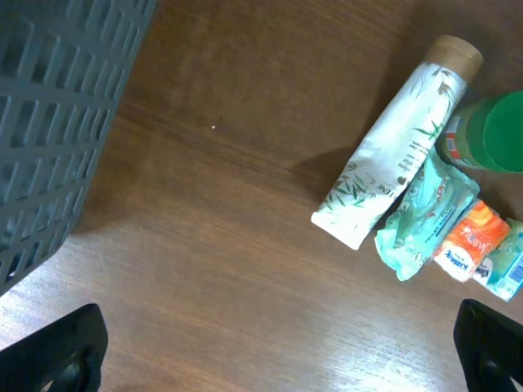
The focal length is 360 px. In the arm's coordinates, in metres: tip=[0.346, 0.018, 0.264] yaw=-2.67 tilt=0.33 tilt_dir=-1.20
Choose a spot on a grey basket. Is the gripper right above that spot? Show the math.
Grey basket: pixel (34, 56)
Spot straight below the gripper: (272, 196)
Error right in the image ≈ -0.118 m
Error up in the image ≈ 0.092 m
Image right, in the arm's axes = (cos(yaw), sin(yaw)) = (cos(-2.67), sin(-2.67)) = (-0.891, -0.454)
Image up, in the arm's axes = (-sin(yaw), cos(yaw)) = (0.454, -0.891)
Move = error right · image right + error up · image up = -0.118 · (-0.891, -0.454) + 0.092 · (0.454, -0.891) = (0.147, -0.028) m
New position = tip + move = (0.346, 0.018) + (0.147, -0.028) = (0.493, -0.010) m
Distance to move = √(0.147² + (-0.028)²) = 0.150 m
Lined up (within 0.02 m)? 0.150 ≥ 0.02, so no
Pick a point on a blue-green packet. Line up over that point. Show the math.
Blue-green packet: pixel (442, 191)
Spot straight below the gripper: (272, 196)
Error right in the image ≈ 0.159 m
Error up in the image ≈ 0.011 m
Image right, in the arm's axes = (cos(yaw), sin(yaw)) = (cos(-2.67), sin(-2.67)) = (-0.891, -0.454)
Image up, in the arm's axes = (-sin(yaw), cos(yaw)) = (0.454, -0.891)
Move = error right · image right + error up · image up = 0.159 · (-0.891, -0.454) + 0.011 · (0.454, -0.891) = (-0.137, -0.082) m
New position = tip + move = (0.346, 0.018) + (-0.137, -0.082) = (0.209, -0.064) m
Distance to move = √((-0.137)² + (-0.082)²) = 0.160 m
Already lined up (within 0.02 m)? 0.160 ≥ 0.02, so no
